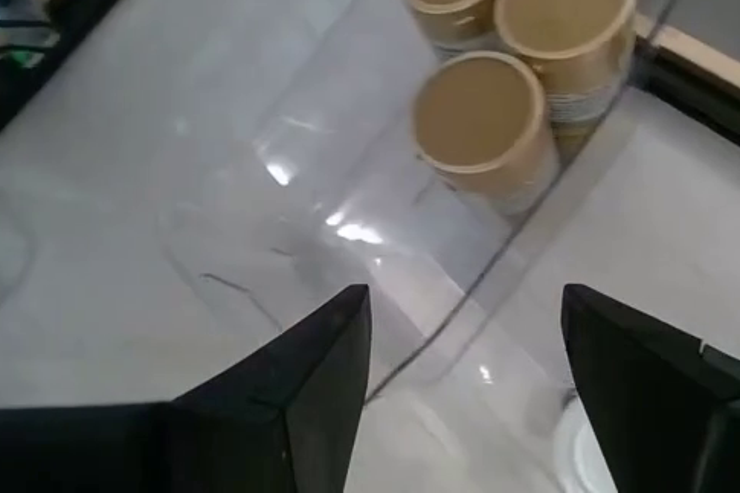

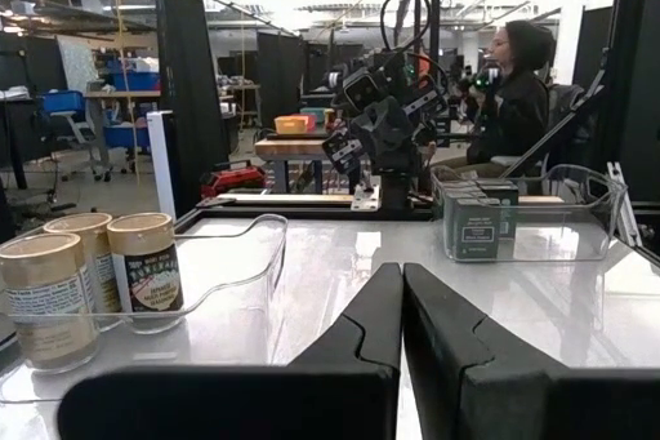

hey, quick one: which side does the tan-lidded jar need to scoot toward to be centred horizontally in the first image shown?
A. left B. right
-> A.
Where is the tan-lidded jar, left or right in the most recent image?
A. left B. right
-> A.
